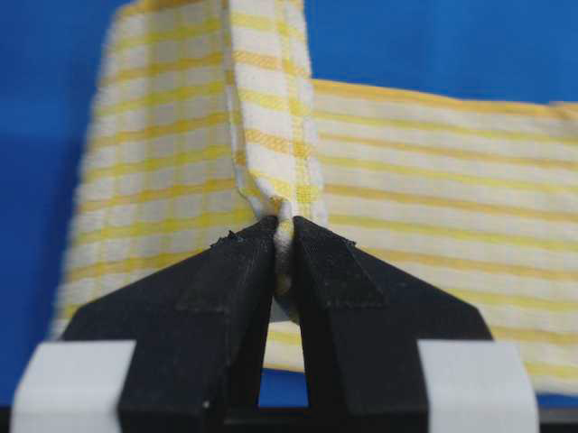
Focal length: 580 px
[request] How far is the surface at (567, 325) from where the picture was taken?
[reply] Around 24.1 cm.
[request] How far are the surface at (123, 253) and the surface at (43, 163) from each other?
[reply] roughly 5.7 cm
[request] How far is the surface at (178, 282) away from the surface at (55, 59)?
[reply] 21.8 cm
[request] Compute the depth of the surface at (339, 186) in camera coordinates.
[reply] Close to 25.6 cm.
